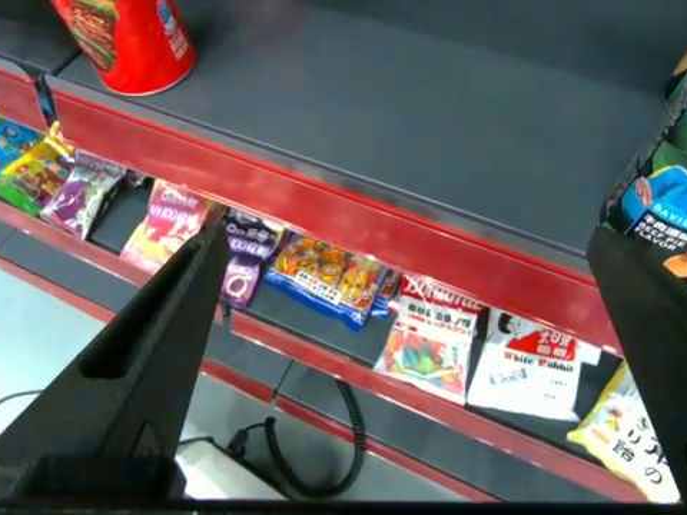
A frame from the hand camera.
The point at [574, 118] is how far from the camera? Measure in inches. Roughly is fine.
11in
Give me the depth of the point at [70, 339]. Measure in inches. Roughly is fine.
48in
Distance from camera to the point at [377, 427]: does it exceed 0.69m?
yes
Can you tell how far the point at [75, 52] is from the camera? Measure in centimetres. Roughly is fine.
36cm
